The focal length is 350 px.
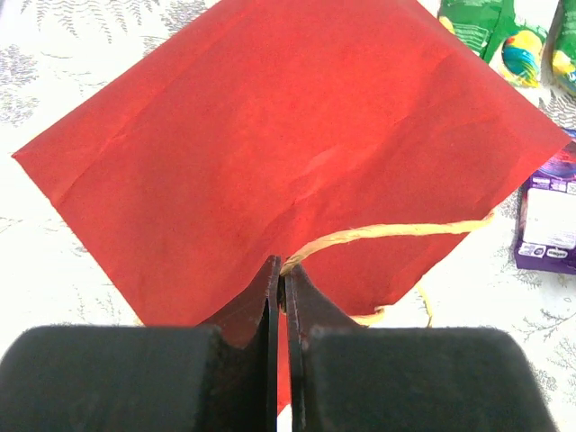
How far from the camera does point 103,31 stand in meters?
0.395

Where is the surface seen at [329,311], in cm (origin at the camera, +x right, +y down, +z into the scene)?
(1.1, 2.4, 9.1)

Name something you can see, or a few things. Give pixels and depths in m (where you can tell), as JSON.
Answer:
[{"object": "green packet", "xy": [490, 31], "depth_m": 0.402}, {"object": "purple packet", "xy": [546, 216], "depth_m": 0.395}, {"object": "paper bag", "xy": [297, 153]}]

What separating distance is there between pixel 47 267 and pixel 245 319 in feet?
1.194

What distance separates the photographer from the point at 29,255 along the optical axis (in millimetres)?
363

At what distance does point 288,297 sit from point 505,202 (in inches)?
15.77

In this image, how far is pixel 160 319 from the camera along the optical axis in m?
0.210

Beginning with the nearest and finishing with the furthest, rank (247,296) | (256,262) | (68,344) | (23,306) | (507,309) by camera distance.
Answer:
(68,344)
(247,296)
(256,262)
(23,306)
(507,309)

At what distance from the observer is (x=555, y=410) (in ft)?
1.274

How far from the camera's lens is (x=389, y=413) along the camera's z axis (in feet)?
0.104

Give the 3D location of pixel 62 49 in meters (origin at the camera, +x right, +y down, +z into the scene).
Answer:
(-0.243, -0.184, 0.389)

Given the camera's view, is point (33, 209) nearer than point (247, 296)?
No

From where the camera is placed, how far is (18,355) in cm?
3.6

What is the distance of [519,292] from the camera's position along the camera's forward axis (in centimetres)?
39.9

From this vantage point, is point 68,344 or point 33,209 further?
point 33,209

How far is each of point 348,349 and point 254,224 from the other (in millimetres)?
181

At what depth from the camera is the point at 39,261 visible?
0.363 metres

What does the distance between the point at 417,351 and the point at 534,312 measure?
1.514ft
